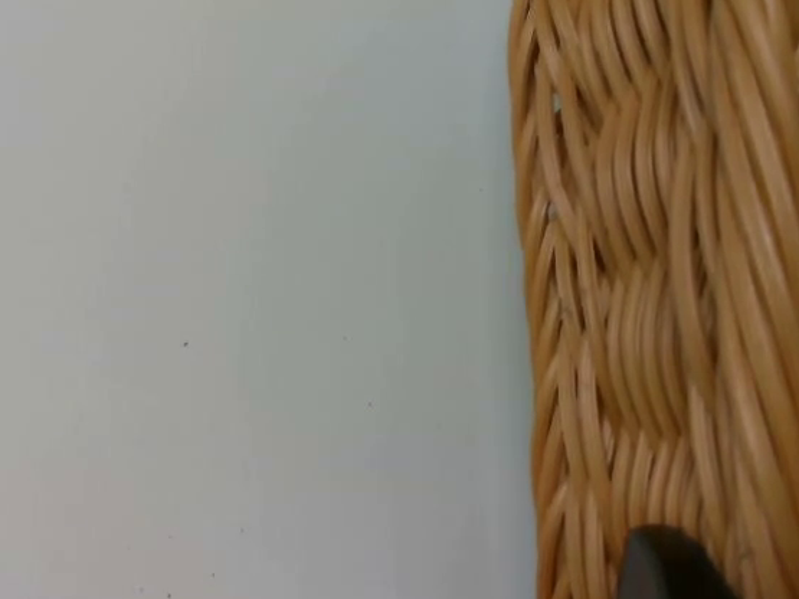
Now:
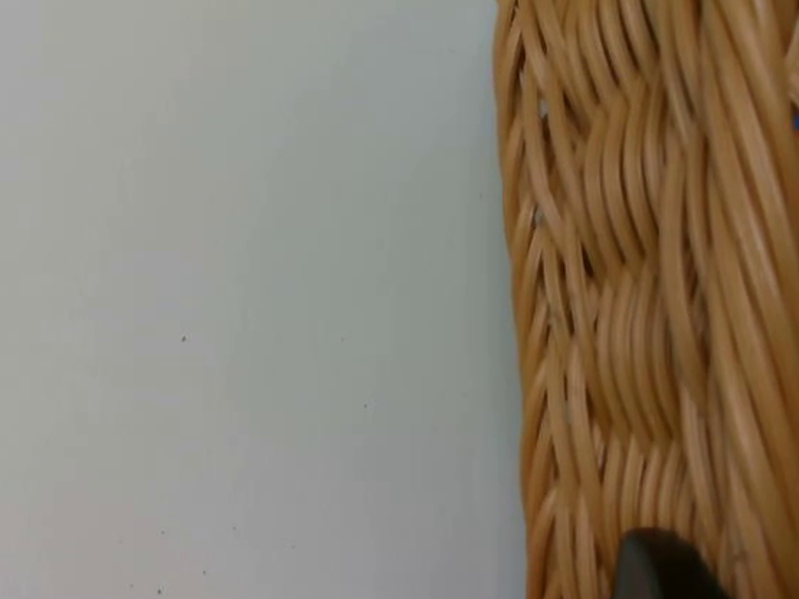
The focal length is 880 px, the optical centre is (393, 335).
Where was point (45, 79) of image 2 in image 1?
[45, 96]
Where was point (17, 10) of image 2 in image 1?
[16, 29]
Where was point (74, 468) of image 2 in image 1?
[83, 479]
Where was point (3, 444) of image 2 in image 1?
[13, 457]
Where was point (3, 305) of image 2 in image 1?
[10, 321]
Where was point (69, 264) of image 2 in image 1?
[74, 278]
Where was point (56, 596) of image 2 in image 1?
out of view
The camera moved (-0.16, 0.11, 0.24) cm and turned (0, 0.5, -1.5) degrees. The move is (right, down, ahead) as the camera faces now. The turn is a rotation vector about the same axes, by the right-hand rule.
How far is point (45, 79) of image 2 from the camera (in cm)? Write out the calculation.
In image 1: (45, 96)
Lens distortion: small
Without the rotation = (45, 96) rotated by (0, -0.5, 1.5) degrees = (42, 86)
Disparity in y = 86 - 79 = 7 px, too small to triangulate
Estimated depth: about 22.5 cm
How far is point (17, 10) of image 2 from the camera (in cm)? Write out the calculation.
In image 1: (16, 29)
Lens distortion: small
Without the rotation = (16, 29) rotated by (0, -0.5, 1.5) degrees = (15, 18)
Disparity in y = 18 - 10 = 8 px, too small to triangulate
Estimated depth: about 22.5 cm
